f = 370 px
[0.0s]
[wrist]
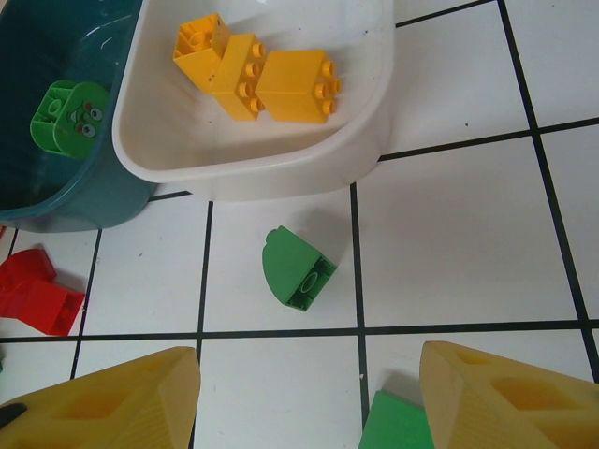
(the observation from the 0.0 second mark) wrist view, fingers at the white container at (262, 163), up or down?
up
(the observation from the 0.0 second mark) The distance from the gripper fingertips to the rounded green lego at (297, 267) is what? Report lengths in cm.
about 9.2 centimeters
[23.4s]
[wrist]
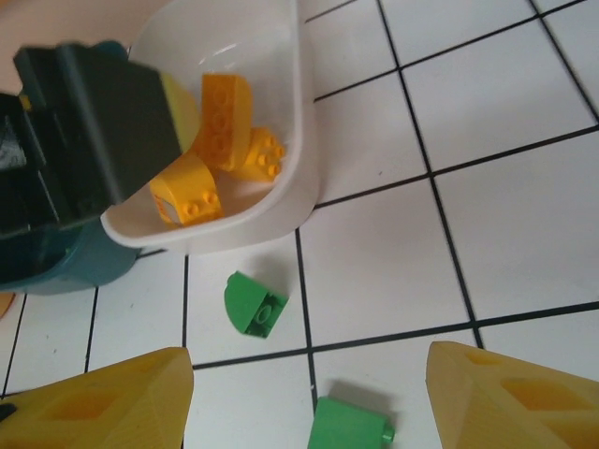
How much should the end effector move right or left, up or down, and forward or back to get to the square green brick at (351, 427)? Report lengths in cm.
2.6 centimeters to the right, then 11.3 centimeters down, then 6.2 centimeters forward
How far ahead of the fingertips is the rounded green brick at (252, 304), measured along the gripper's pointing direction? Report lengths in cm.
about 11.7 centimeters
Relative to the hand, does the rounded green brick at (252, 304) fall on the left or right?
left
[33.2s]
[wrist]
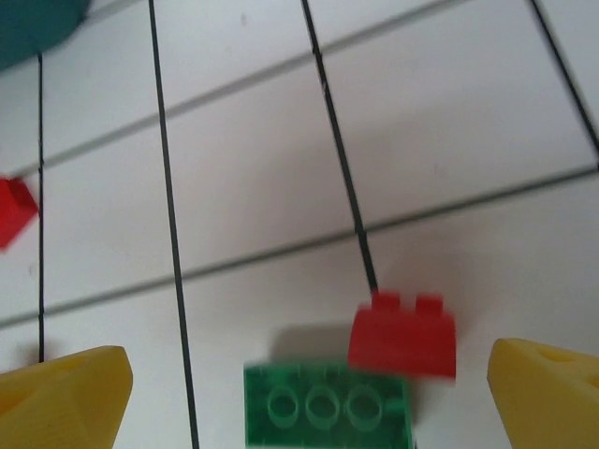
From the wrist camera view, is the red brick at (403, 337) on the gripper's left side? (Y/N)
N
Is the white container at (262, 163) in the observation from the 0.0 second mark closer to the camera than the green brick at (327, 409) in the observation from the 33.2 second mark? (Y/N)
N
